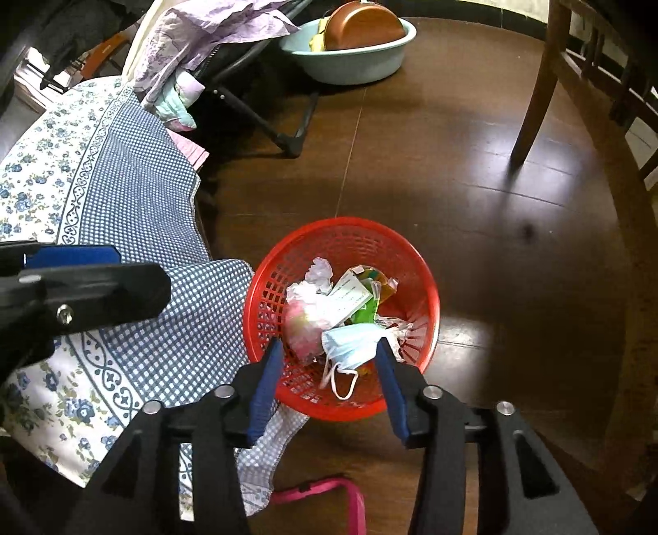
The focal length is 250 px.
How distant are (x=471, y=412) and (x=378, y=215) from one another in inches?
16.55

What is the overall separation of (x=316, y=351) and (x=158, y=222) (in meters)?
0.28

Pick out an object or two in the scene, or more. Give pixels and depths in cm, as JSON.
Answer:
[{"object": "mask", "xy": [353, 341], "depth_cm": 25.6}]

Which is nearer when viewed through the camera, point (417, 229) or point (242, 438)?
point (242, 438)

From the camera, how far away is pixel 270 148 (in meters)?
0.58

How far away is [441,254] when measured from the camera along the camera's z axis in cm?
40.2

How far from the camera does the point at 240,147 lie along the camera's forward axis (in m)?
0.62

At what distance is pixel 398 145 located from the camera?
476 millimetres

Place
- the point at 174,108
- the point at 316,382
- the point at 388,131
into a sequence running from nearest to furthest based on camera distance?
the point at 316,382
the point at 174,108
the point at 388,131

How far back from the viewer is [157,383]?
0.455ft

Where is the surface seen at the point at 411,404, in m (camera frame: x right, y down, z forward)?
(0.027, 0.041, 0.073)

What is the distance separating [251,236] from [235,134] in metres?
0.40

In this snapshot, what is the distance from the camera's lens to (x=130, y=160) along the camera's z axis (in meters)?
0.27

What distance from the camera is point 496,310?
353mm

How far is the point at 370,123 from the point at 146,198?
49.8cm

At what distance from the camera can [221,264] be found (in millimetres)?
269

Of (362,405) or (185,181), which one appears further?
(185,181)

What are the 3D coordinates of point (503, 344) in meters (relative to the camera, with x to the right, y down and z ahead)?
(0.286, 0.105, 0.335)
